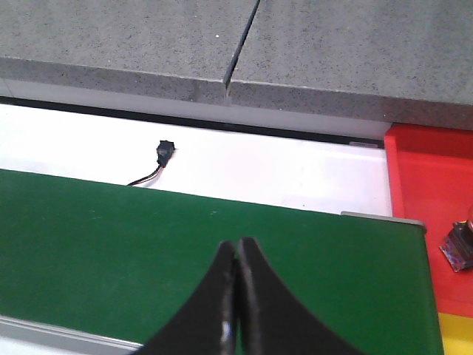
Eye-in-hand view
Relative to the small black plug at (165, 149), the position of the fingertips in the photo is lower.
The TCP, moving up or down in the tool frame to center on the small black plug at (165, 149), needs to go 8.2 centimetres down.
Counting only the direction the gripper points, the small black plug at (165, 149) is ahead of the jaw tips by 38.6 centimetres.
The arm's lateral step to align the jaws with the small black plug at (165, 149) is 10.2 centimetres to the left.
